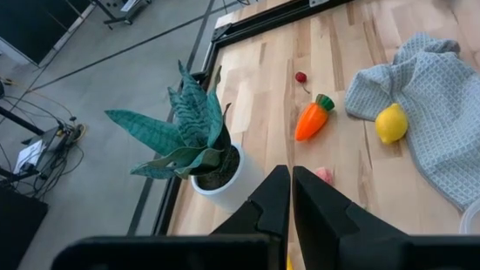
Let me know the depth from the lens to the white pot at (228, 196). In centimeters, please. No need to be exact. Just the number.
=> 44
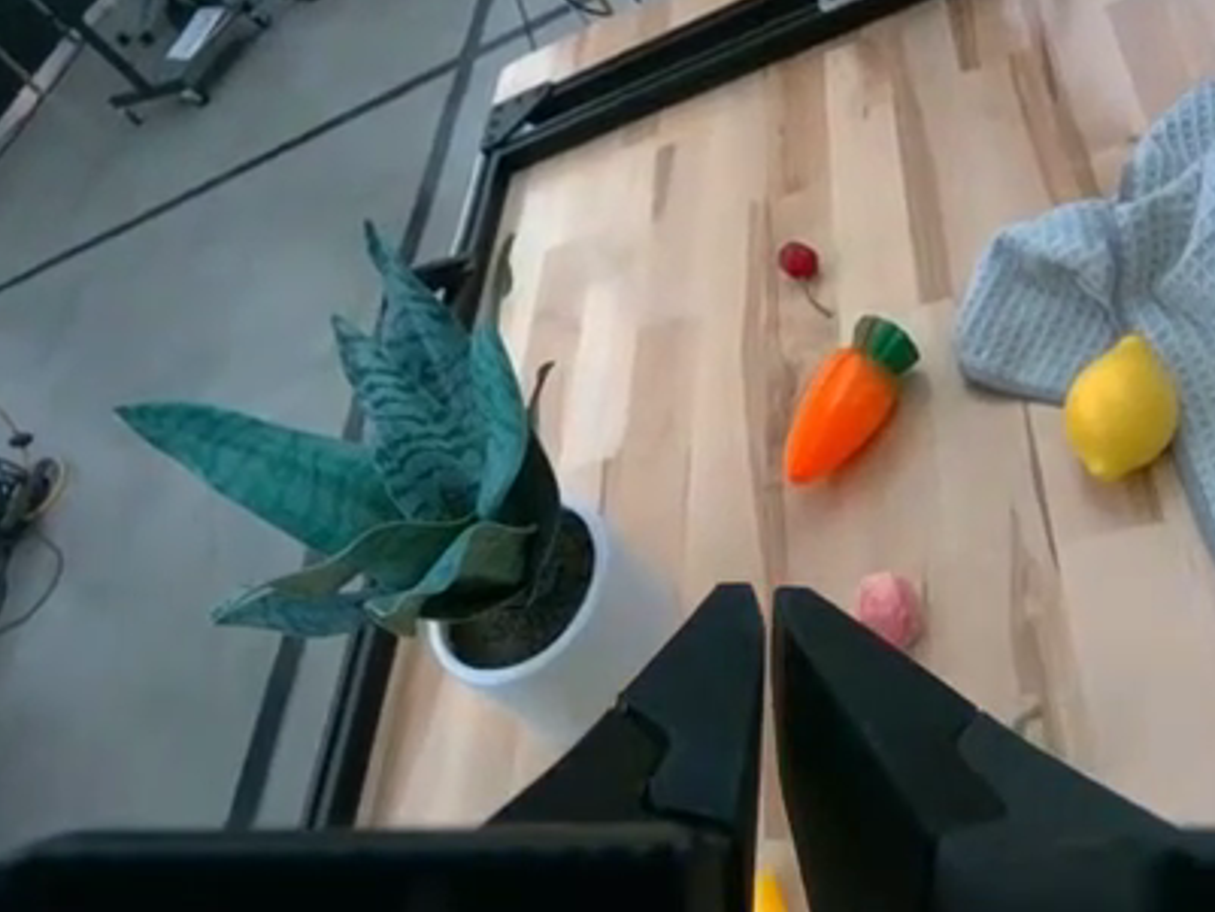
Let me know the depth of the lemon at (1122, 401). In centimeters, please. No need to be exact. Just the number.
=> 40
